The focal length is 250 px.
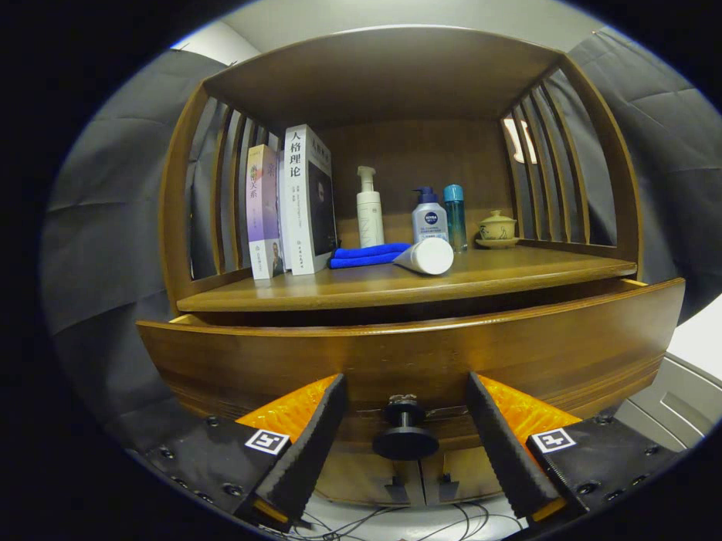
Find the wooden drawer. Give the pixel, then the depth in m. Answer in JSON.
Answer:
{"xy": [412, 362], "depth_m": 0.133}

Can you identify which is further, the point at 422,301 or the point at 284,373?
the point at 422,301

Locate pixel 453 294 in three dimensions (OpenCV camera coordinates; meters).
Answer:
(0.071, 0.021, 0.185)

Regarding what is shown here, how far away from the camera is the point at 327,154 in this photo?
1.503 ft

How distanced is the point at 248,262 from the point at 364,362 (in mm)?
352

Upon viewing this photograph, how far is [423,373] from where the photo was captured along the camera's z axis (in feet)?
0.436

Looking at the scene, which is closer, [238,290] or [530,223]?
[238,290]

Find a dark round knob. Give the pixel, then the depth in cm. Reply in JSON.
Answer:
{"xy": [405, 435], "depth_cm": 10.0}

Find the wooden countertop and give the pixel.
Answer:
(405, 281)

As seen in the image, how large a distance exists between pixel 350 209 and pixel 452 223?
22.2 centimetres

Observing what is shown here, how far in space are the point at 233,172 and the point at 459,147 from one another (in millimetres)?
466

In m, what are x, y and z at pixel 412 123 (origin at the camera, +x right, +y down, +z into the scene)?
(0.099, -0.396, 0.485)

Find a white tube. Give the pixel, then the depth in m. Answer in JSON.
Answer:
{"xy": [426, 256], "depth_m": 0.224}

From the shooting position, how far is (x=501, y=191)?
471 millimetres

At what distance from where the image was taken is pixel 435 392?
133 mm

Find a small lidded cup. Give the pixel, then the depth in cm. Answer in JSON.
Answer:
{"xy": [497, 227], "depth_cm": 40.0}

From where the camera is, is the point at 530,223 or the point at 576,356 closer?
the point at 576,356

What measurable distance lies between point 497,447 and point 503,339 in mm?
74

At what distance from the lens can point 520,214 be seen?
1.476 feet

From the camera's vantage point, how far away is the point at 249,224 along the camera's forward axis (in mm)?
354

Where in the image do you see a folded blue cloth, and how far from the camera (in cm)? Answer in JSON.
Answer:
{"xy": [366, 253], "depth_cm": 38.5}

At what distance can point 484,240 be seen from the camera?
428 mm

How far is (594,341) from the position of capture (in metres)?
0.111
